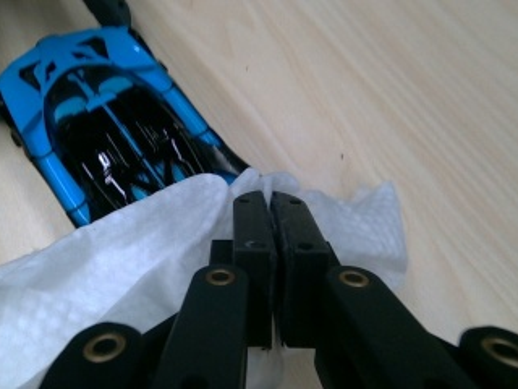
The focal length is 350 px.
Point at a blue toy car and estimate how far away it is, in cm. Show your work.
Position in the image: (114, 133)
Endpoints: (46, 179), (172, 82)
Span in the image = sqrt((172 - 46)^2 + (179 - 82)^2) = 159 px
Real span ≈ 6.3 cm
Depth = focal length * real span / span in the image = 350 * 6.3 / 159 = 13.9 cm
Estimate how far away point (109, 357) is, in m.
0.052
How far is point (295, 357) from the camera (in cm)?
11.6
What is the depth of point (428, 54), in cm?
19.0
